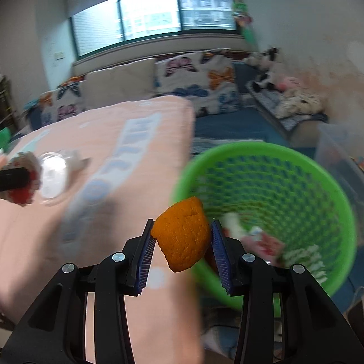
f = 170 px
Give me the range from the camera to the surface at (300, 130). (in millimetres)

687 mm.

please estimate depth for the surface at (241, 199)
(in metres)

0.356 m.

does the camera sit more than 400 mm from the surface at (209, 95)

Yes.

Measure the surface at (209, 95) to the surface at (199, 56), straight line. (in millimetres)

300 mm.

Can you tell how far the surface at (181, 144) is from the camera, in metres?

0.317 m.

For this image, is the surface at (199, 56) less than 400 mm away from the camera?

No.

